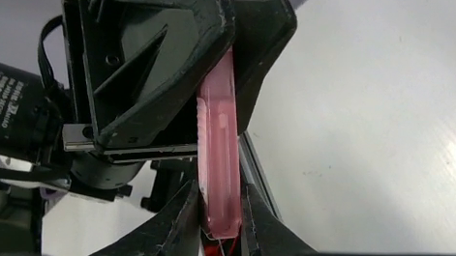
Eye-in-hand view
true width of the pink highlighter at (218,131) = 0.5 inches
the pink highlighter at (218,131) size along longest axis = 2.3 inches
